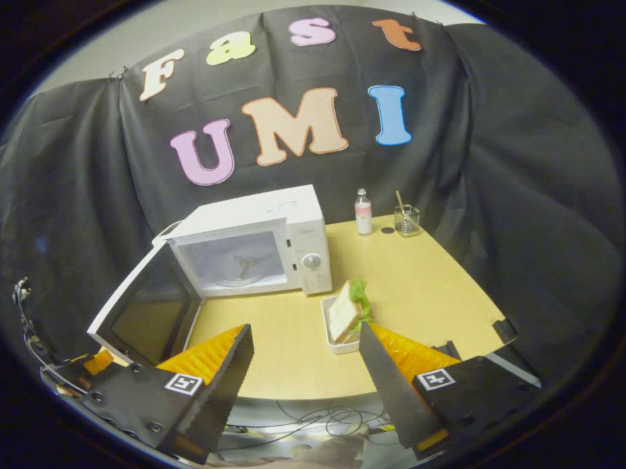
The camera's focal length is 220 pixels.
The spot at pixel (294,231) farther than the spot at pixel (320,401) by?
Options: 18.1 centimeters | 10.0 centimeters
18.1 centimeters
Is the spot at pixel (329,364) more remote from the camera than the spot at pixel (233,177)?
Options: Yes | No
No
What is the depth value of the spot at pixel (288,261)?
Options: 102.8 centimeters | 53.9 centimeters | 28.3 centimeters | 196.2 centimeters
53.9 centimeters
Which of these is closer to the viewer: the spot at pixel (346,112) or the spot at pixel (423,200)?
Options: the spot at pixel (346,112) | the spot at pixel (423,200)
the spot at pixel (346,112)
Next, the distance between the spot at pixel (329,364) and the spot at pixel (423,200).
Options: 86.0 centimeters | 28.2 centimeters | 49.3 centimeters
86.0 centimeters
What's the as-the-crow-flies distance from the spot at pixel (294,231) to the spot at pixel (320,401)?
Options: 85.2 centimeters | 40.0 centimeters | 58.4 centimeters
40.0 centimeters
